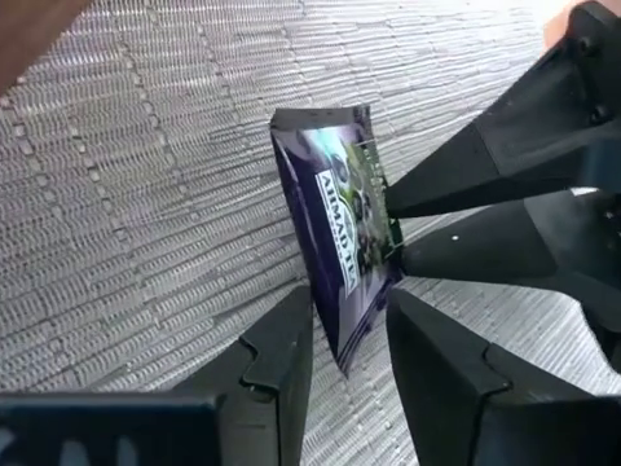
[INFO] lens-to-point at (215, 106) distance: 12.8 centimeters.
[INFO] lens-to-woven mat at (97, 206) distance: 10.6 centimeters.
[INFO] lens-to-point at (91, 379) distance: 10.1 centimeters.
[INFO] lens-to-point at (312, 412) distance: 13.4 centimeters.
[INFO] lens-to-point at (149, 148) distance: 11.5 centimeters.
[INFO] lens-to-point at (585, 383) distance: 24.3 centimeters.
